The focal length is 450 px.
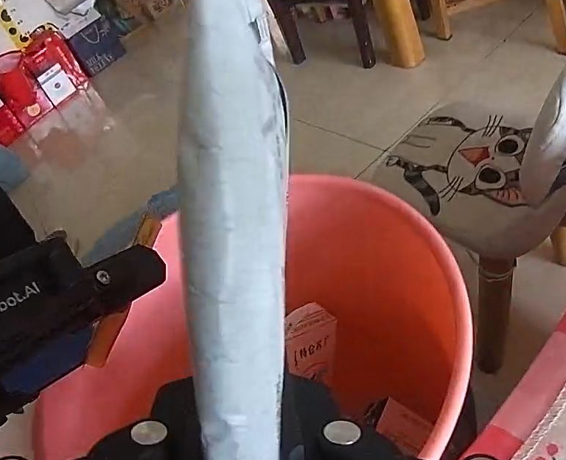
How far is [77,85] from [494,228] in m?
2.731

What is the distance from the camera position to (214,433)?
2.48 inches

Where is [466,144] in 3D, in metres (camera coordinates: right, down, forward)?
(0.255, -0.118, 0.587)

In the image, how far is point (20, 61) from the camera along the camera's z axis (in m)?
2.319

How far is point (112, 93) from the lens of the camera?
7.367ft

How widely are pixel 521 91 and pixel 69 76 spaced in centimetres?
250.5

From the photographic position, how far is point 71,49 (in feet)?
8.205

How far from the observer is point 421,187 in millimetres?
563

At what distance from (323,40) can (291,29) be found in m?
0.186

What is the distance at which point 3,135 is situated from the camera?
237.3 centimetres

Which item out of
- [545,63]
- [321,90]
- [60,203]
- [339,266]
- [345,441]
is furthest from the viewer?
[60,203]

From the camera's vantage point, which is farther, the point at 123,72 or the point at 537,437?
the point at 123,72

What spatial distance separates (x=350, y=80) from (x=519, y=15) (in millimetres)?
682

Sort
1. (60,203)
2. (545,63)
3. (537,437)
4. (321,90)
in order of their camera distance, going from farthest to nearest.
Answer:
(60,203)
(321,90)
(545,63)
(537,437)

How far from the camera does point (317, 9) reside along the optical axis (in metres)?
1.729

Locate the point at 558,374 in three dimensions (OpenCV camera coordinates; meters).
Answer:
(0.130, 0.066, 0.176)

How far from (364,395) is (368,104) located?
3.506ft

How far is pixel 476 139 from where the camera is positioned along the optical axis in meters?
0.585

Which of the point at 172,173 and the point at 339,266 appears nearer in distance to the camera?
the point at 339,266

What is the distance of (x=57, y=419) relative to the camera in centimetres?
19.7

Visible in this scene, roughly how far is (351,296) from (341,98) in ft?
3.681

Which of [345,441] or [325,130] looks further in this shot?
[325,130]

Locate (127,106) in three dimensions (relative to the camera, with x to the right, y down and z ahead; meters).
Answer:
(-0.739, -0.594, 2.027)
